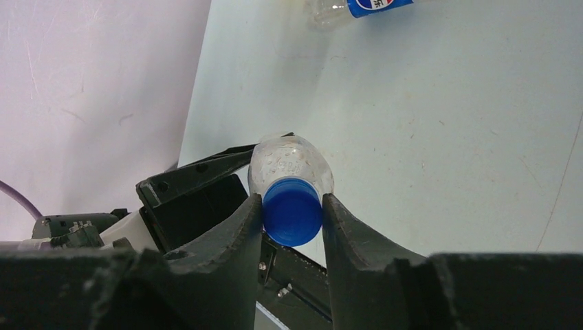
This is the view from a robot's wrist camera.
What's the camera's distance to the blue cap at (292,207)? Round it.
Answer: 5 inches
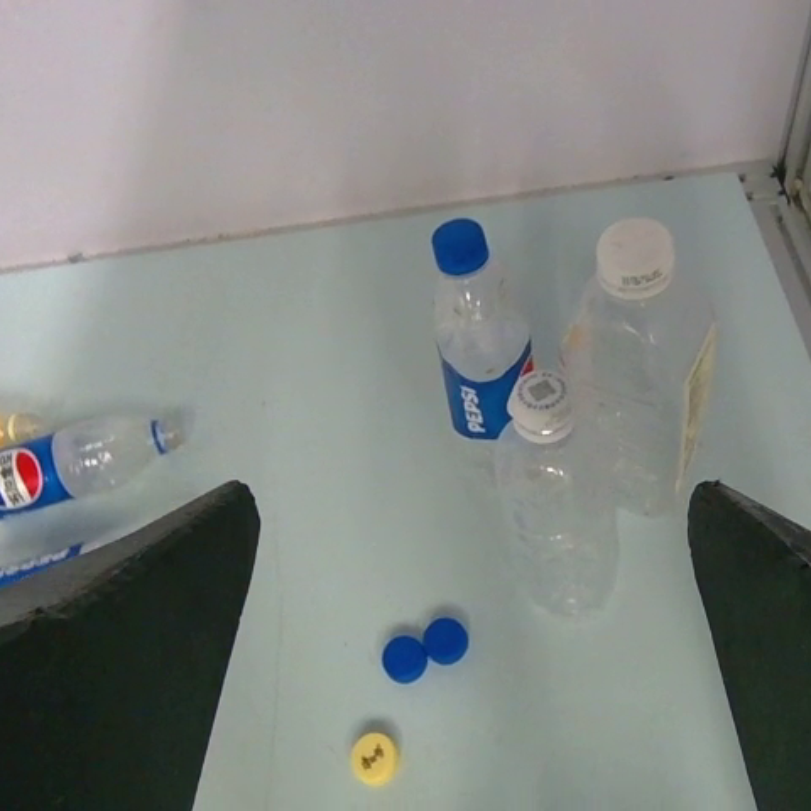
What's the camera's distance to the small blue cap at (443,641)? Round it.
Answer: 19 inches
